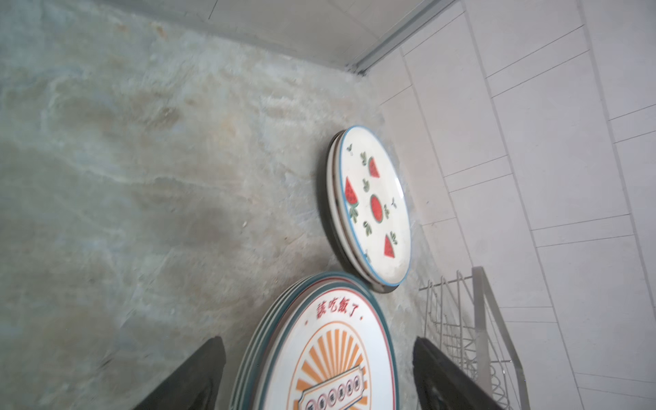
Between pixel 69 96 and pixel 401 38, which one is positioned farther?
pixel 401 38

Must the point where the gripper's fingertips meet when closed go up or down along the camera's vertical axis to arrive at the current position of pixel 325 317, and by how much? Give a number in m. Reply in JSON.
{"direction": "down", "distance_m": 0.032}

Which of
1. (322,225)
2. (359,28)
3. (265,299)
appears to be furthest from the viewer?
(359,28)

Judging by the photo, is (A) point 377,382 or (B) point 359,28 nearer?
(A) point 377,382

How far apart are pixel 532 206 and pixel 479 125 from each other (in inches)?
7.50

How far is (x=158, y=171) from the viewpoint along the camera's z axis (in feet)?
0.530

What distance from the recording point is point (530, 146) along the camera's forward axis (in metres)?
0.448

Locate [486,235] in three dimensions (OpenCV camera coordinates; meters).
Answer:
(0.399, 0.037, 0.537)

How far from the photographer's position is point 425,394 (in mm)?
82

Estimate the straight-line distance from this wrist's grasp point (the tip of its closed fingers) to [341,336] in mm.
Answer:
140

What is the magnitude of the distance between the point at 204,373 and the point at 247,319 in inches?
4.57

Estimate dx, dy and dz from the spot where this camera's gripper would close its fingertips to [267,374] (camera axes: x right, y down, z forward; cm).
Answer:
(-3.0, 4.1, 5.0)

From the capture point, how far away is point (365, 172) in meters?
0.326

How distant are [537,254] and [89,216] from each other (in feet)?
2.344

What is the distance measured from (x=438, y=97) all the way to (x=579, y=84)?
0.215 m

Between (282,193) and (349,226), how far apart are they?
7.8cm

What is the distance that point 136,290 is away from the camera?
138mm

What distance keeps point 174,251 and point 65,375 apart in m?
0.073

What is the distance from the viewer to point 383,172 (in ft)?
1.229

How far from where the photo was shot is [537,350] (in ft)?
1.810

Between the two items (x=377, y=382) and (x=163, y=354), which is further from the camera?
(x=377, y=382)

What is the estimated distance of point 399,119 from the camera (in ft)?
1.841

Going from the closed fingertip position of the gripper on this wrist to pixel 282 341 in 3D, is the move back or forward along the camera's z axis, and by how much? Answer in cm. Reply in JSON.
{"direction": "forward", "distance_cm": 6.4}

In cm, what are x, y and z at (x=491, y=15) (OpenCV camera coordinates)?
(32.1, -34.9, 42.1)

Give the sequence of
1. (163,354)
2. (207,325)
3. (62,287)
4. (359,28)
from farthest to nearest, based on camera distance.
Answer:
1. (359,28)
2. (207,325)
3. (163,354)
4. (62,287)

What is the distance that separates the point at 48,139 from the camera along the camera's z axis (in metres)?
0.126

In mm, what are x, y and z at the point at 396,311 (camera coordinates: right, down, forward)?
(131, 141, 373)
